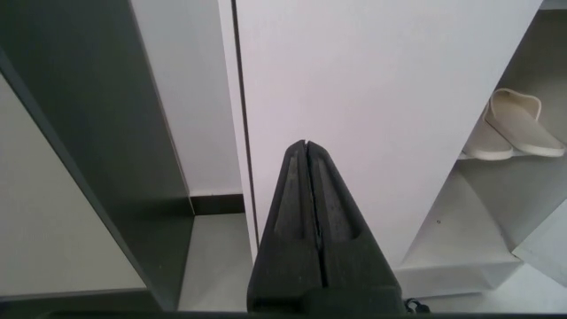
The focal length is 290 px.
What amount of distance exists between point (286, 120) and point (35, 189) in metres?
0.300

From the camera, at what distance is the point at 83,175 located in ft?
1.135

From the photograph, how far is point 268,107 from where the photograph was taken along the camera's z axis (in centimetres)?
28.6

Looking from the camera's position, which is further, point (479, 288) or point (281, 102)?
point (479, 288)

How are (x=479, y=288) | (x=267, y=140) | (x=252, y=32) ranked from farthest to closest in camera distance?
(x=479, y=288) → (x=267, y=140) → (x=252, y=32)

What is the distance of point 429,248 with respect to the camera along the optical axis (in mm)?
597

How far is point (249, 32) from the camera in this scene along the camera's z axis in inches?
9.29

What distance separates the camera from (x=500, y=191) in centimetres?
61.4

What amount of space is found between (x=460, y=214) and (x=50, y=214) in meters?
0.746

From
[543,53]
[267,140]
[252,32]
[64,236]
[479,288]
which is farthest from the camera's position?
[479,288]

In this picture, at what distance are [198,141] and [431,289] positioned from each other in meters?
0.629

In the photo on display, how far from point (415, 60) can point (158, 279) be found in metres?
0.552

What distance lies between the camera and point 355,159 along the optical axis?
0.349 m

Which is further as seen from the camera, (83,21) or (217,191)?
(217,191)

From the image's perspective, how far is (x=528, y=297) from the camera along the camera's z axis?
0.676m

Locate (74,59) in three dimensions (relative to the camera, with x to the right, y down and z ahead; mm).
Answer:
(-238, -123, 338)

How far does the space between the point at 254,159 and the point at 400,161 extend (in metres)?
0.179

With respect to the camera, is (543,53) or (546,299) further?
(546,299)

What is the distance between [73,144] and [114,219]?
0.410 feet

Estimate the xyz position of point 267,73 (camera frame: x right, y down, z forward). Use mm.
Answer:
(-12, -83, 261)

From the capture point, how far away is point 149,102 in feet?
1.792

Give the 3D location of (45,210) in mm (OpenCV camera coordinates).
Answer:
(-293, 55, 366)

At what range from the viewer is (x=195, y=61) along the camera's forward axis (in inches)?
21.91
